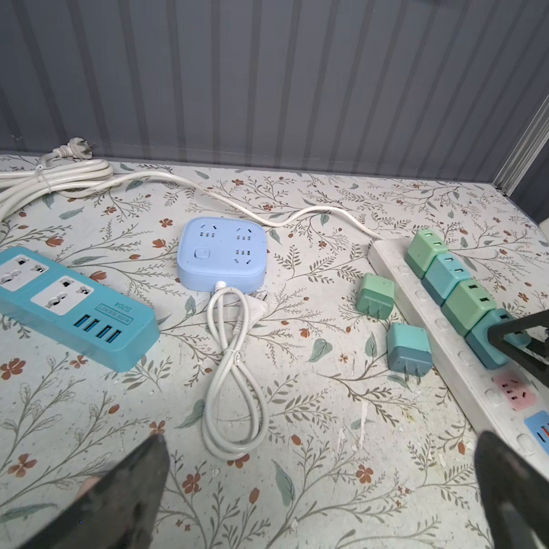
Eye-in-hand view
Which direction in the image, down or up, should the turquoise power strip @ (62, 304) be moved toward the free pink socket @ (511, 393)?
Answer:
Down.
Hey, is the pale blue square socket block @ (220, 255) more than 70 cm away from the gripper's fingertips if you measure in a straight line? Reply YES or NO.
Answer:
NO.
With the free pink socket @ (511, 393) as the goal, is the required motion of the turquoise power strip @ (62, 304) to the left or to the right in the image?
Answer:
Right.
